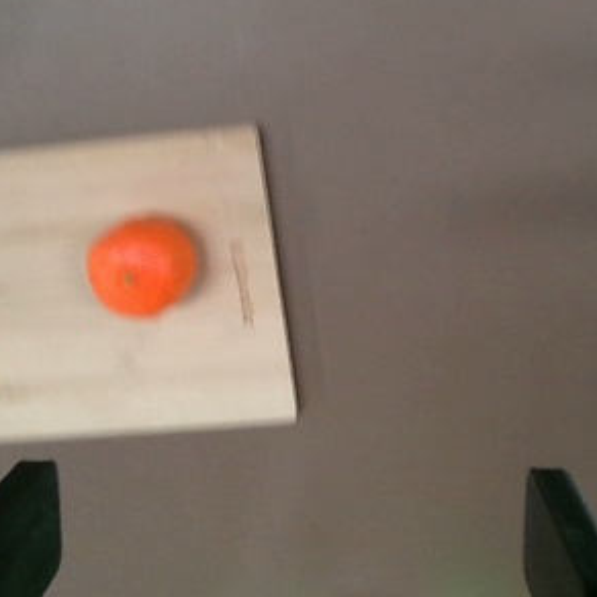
Q: Would pulling the orange near x=144, y=264 to the right bring it closer to the centre of the photo?
A: Yes.
Q: Seen through the front of a slide of this image, which side holds the orange near x=144, y=264, left or right?
A: Left.
